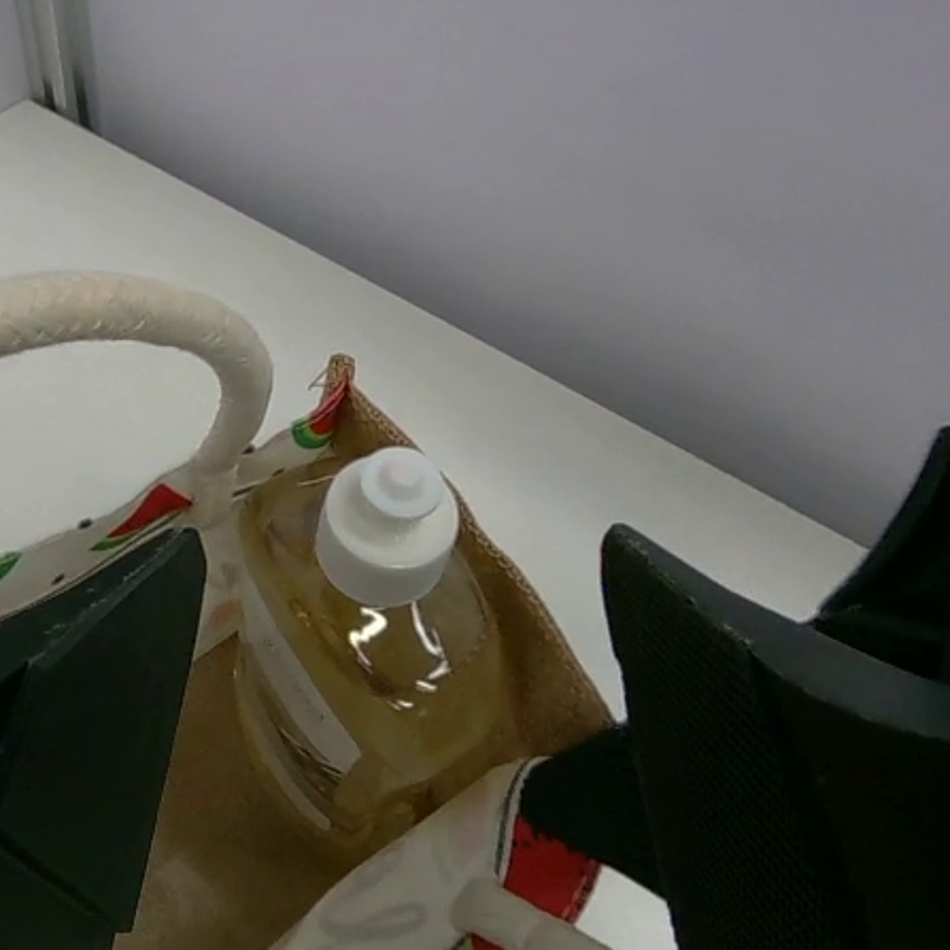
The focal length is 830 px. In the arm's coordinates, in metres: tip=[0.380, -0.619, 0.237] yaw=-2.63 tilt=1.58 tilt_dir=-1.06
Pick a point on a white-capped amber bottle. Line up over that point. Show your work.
White-capped amber bottle: at (368, 655)
Where the gripper would land: (349, 709)
Gap right in the image ≈ 0.003 m
Gap up in the image ≈ 0.009 m
Image right, in the arm's axes = (cos(yaw), sin(yaw)) = (cos(-2.63), sin(-2.63)) = (-0.872, -0.490)
Image up, in the arm's axes = (-sin(yaw), cos(yaw)) = (0.490, -0.872)
Move = gap right * image right + gap up * image up = 0.003 * (-0.872, -0.490) + 0.009 * (0.490, -0.872) = (0.002, -0.009) m
New position = tip + move = (0.380, -0.619) + (0.002, -0.009) = (0.382, -0.628) m
Distance to move = sqrt(0.002^2 + (-0.009)^2) = 0.009 m
Lined up already (within 0.02 m)? 0.009 < 0.02, so yes
